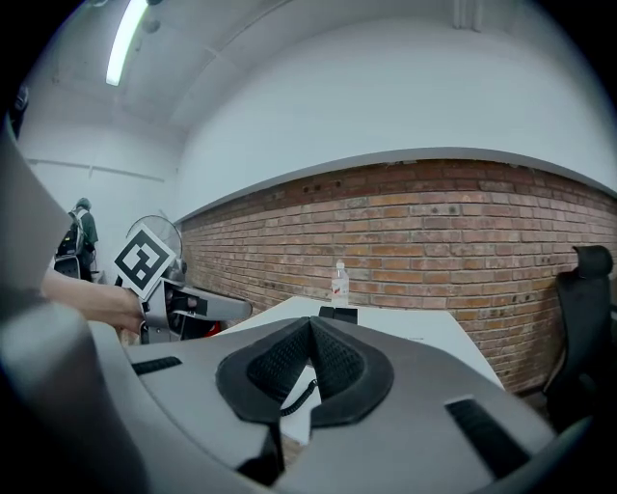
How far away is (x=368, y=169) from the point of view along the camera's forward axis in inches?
25.78

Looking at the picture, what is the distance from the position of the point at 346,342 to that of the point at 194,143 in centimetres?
250.1

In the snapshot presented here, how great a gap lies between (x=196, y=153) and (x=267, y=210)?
1.433 metres

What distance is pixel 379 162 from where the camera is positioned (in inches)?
22.89

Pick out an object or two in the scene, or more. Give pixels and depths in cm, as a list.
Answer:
- phone [337,314]: 41.7 cm

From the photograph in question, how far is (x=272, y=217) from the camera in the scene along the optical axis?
945mm

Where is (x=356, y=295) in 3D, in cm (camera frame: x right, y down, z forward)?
(23.1, 24.7, 68.3)

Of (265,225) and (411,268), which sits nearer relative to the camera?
(411,268)

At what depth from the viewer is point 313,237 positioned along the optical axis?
80.0cm

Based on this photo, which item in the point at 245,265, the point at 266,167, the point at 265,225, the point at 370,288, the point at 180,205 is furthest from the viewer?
the point at 180,205

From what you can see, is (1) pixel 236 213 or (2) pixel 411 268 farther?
(1) pixel 236 213

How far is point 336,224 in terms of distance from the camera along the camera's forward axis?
2.419ft

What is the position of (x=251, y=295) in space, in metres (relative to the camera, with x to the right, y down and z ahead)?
(-0.451, 0.385, 1.049)

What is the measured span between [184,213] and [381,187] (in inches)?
80.04

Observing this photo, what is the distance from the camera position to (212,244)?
53.24 inches

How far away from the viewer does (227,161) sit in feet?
3.220

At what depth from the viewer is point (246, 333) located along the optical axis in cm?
7.9

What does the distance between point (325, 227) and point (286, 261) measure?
0.322 metres
